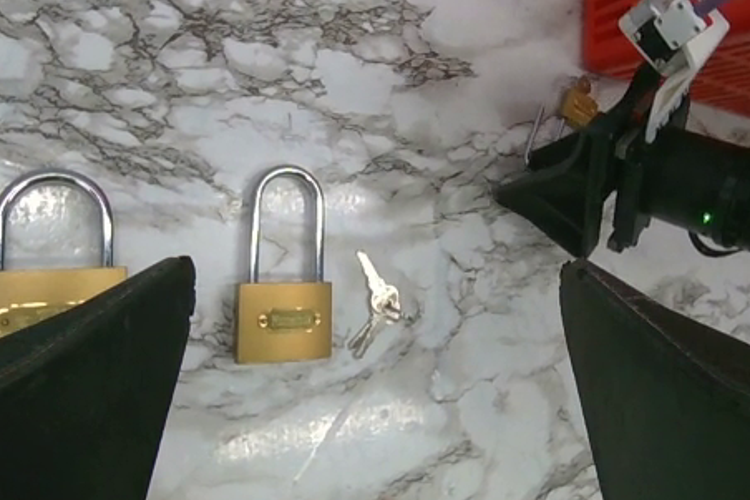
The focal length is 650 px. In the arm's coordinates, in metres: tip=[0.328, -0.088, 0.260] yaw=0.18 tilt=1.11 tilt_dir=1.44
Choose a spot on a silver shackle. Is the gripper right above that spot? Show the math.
Silver shackle: at (50, 175)
Spot straight below the gripper: (165, 277)
Error right in the picture ≈ -0.060 m
Error up in the picture ≈ 0.052 m
Picture right, in the arm's axes = (cos(yaw), sin(yaw)) = (cos(0.18), sin(0.18)) = (0.984, 0.179)
Picture up, in the arm's axes = (-sin(yaw), cos(yaw)) = (-0.179, 0.984)
Move = error right * picture right + error up * picture up = -0.060 * (0.984, 0.179) + 0.052 * (-0.179, 0.984) = (-0.068, 0.040) m
Target = tip + move = (0.328, -0.088) + (-0.068, 0.040) = (0.260, -0.048) m
Distance to move = sqrt((-0.068)^2 + 0.040^2) = 0.079 m
Lined up (within 0.02 m)? 0.079 >= 0.02, so no
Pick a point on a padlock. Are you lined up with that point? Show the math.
Padlock: at (282, 316)
Spot straight below the gripper: (165, 277)
Error right in the picture ≈ 0.062 m
Error up in the picture ≈ -0.021 m
Picture right, in the arm's axes = (cos(yaw), sin(yaw)) = (cos(0.18), sin(0.18)) = (0.984, 0.179)
Picture up, in the arm's axes = (-sin(yaw), cos(yaw)) = (-0.179, 0.984)
Move = error right * picture right + error up * picture up = 0.062 * (0.984, 0.179) + (-0.021) * (-0.179, 0.984) = (0.065, -0.010) m
Target = tip + move = (0.328, -0.088) + (0.065, -0.010) = (0.393, -0.098) m
Distance to move = sqrt(0.065^2 + (-0.010)^2) = 0.066 m
Lined up (within 0.02 m)? 0.066 >= 0.02, so no
